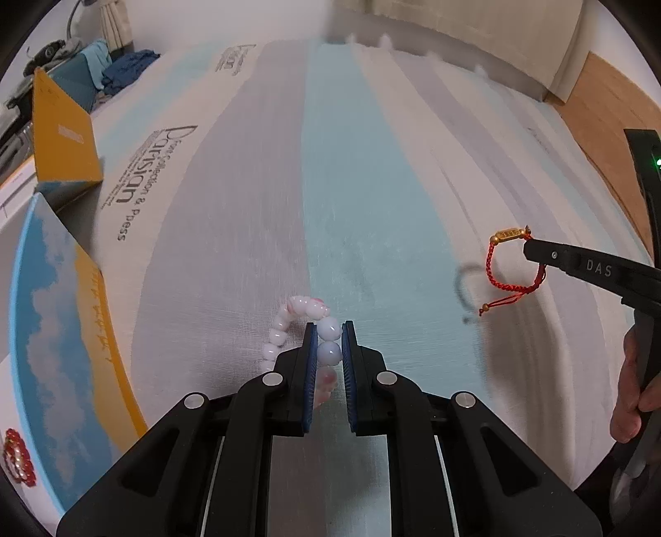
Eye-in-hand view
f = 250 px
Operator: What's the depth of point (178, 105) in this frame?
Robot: 38.6 cm.
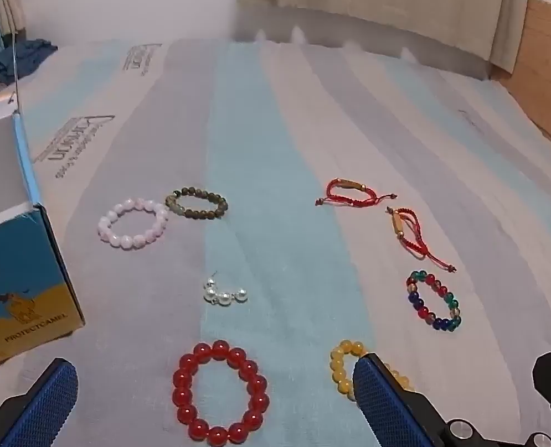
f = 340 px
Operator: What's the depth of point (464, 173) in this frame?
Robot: 56.9 cm.
